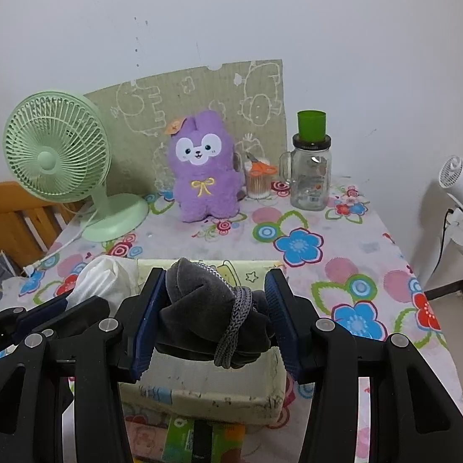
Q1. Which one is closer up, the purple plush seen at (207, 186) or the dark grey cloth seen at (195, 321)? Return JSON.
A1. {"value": "dark grey cloth"}

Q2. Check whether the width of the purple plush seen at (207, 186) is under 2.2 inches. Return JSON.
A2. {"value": false}

